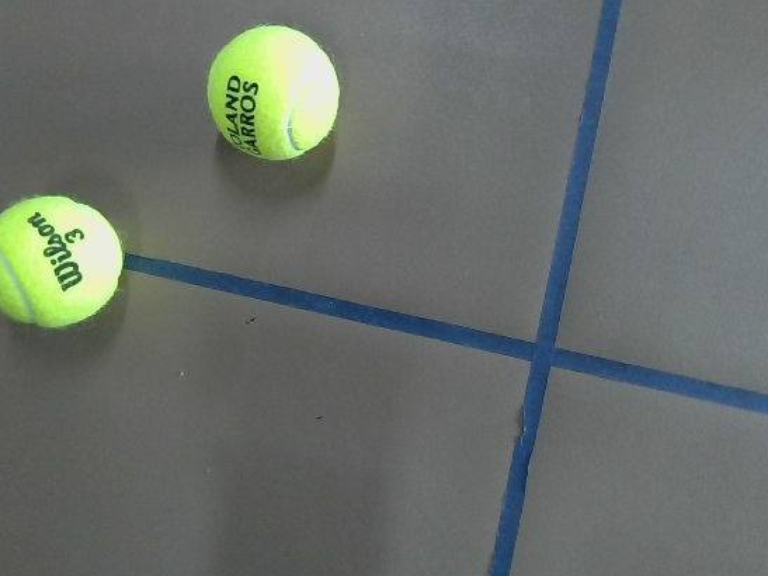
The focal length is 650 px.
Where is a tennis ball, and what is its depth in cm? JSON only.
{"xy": [48, 263], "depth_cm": 31.2}
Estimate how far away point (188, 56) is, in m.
0.383
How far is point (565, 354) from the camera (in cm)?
34.5
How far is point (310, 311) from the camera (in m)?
0.359
